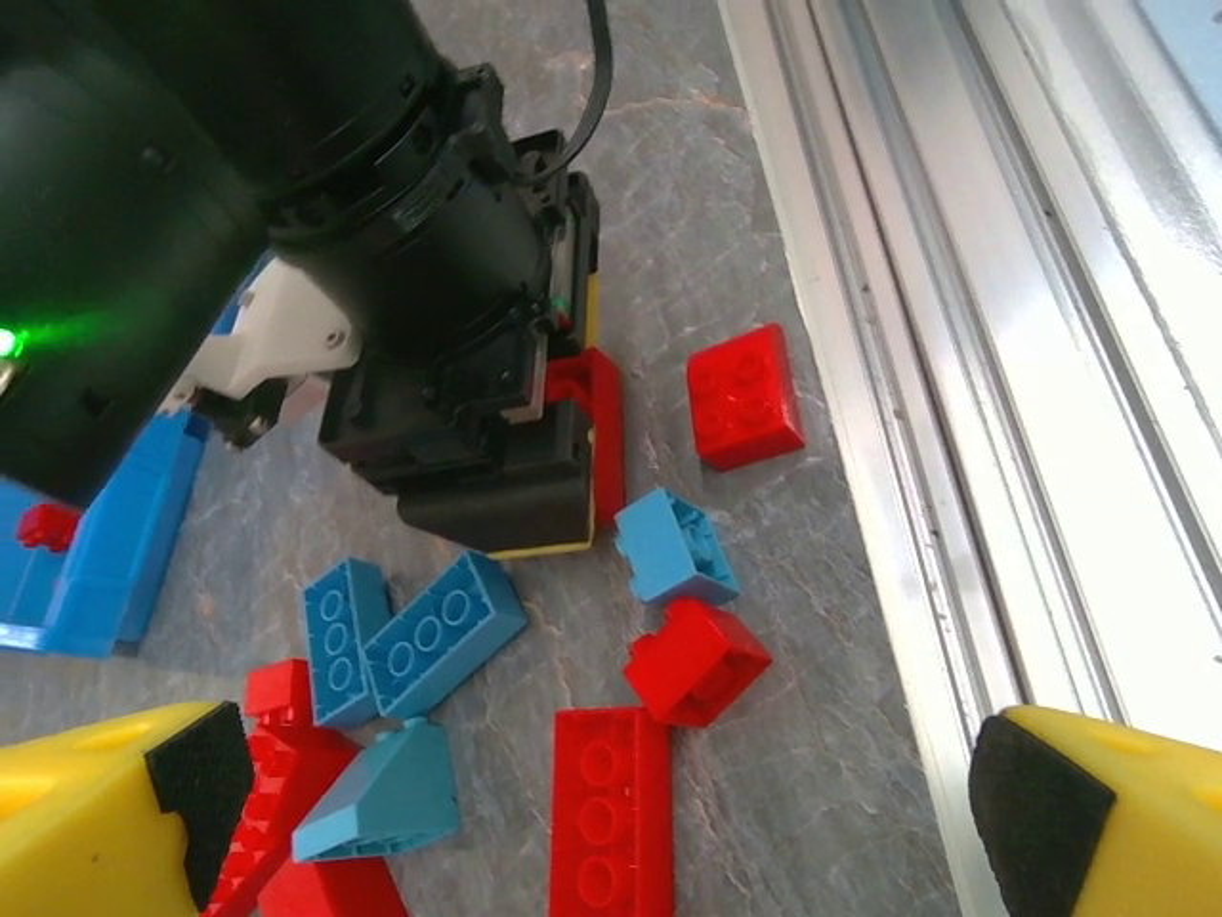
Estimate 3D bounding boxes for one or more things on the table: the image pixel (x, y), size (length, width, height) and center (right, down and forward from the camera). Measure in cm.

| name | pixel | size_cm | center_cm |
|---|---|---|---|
| blue toy brick | [398, 795] | [4.3, 3.1, 4.8] | [-8.2, 11.9, 26.8] |

